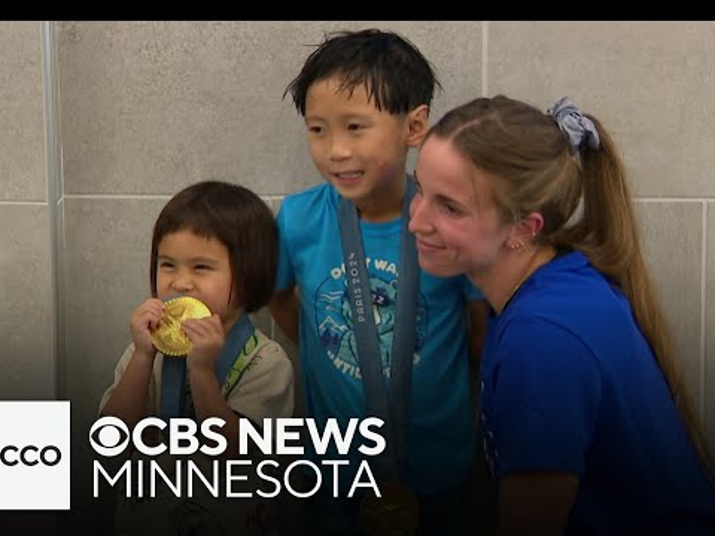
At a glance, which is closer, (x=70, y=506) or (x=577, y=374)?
(x=577, y=374)

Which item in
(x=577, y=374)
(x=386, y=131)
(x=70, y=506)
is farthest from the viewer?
(x=70, y=506)

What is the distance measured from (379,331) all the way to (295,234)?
17 centimetres

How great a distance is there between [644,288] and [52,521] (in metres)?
0.88

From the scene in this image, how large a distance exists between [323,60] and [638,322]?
1.58ft

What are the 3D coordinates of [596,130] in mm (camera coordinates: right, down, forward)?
(270, -156, 1440)

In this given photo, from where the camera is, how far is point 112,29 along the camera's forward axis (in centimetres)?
175

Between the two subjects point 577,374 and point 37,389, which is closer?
point 577,374

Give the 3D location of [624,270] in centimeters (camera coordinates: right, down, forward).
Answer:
(30, 0, 143)

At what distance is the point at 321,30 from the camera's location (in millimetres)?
1739

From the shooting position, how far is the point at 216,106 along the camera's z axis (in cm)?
176

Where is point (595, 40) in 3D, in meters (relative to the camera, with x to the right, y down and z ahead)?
(0.32, -0.31, 1.73)

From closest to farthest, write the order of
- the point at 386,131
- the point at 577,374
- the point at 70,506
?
the point at 577,374 < the point at 386,131 < the point at 70,506

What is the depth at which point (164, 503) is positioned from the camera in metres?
1.60

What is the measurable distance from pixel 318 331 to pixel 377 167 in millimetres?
236

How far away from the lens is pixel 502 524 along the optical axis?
4.22 feet

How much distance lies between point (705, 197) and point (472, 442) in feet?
1.56

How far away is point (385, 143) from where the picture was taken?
151 cm

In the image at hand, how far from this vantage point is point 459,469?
1650mm

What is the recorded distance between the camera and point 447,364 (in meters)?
1.61

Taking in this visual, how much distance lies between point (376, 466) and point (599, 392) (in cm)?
40

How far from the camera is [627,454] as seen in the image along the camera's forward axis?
135cm
